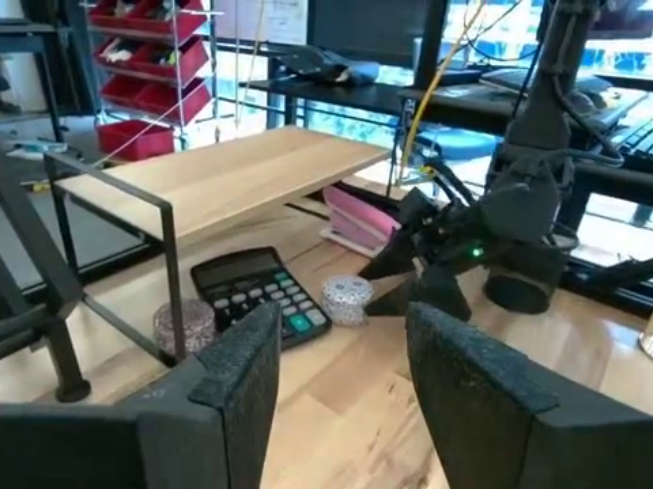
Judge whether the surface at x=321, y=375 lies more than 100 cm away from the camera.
nope

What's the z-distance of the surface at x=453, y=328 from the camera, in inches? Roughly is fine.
4

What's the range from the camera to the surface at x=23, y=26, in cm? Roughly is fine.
288

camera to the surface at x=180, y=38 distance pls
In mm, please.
3411

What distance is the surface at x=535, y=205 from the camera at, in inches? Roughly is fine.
16

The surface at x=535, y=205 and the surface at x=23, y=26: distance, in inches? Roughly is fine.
145

